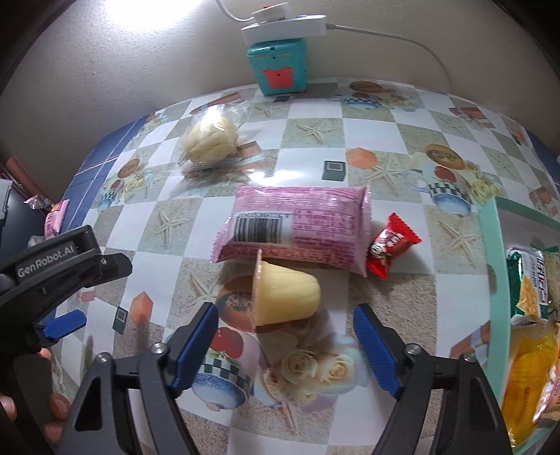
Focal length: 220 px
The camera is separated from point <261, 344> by 13cm.
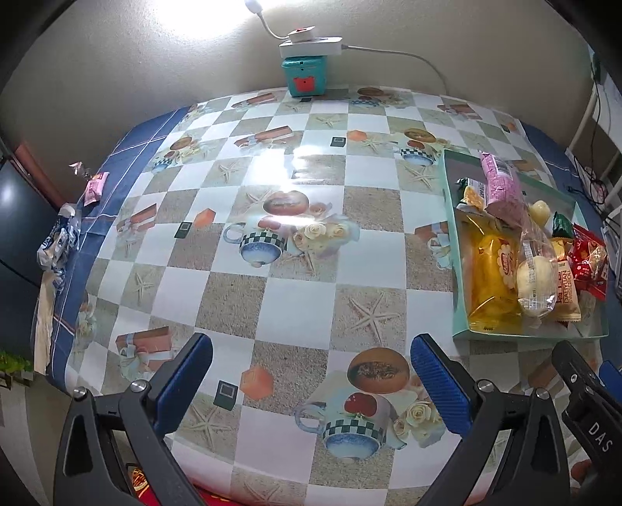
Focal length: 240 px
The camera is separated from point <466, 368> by 17cm.
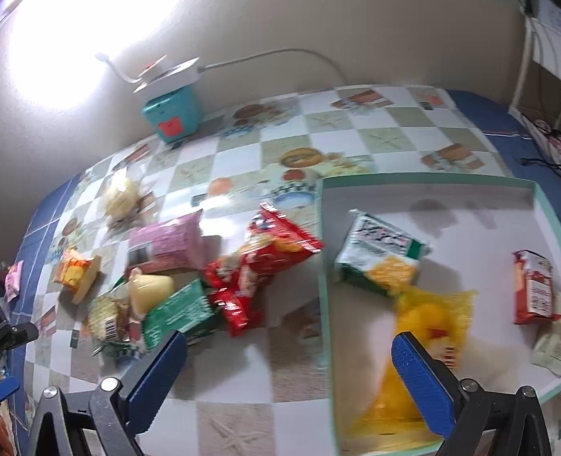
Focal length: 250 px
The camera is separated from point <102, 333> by 19cm.
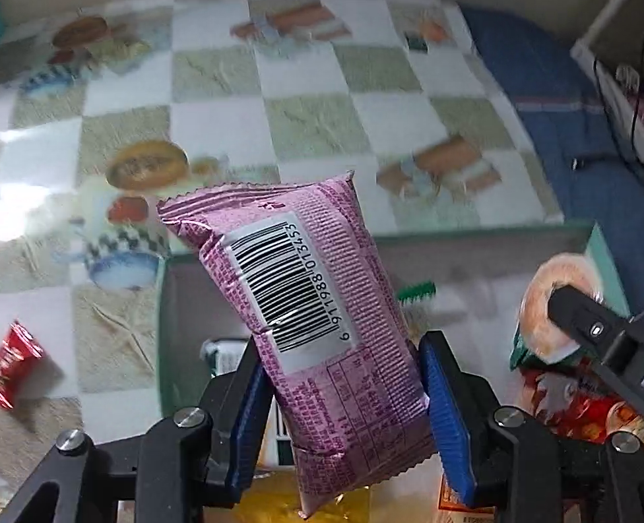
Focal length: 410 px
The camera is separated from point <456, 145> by 29cm.
